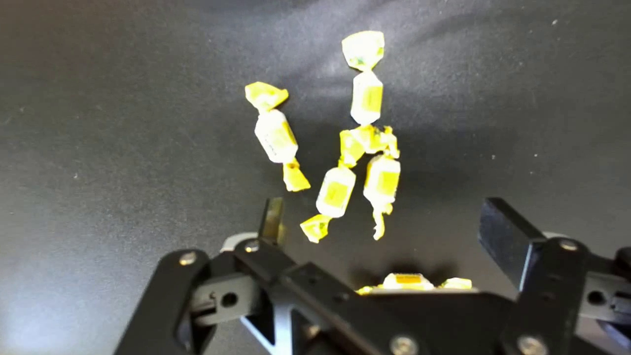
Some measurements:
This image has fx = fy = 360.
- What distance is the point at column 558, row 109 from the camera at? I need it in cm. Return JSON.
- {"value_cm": 17.7}
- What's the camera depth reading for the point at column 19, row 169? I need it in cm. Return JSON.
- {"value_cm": 20.6}
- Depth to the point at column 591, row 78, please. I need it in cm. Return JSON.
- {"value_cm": 17.4}
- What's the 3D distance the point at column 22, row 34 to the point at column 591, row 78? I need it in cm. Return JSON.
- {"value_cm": 28.8}
